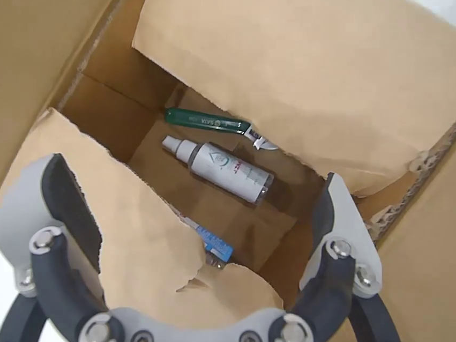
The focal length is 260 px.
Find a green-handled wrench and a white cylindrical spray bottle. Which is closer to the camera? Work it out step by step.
Green-handled wrench: at (186, 118), depth: about 32.5 cm
White cylindrical spray bottle: at (233, 175), depth: about 28.4 cm
Comparison: 28.4 < 32.5
Closer to the camera: white cylindrical spray bottle
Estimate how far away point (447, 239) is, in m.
0.125
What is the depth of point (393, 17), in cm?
14.2
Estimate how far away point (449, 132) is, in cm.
13.4
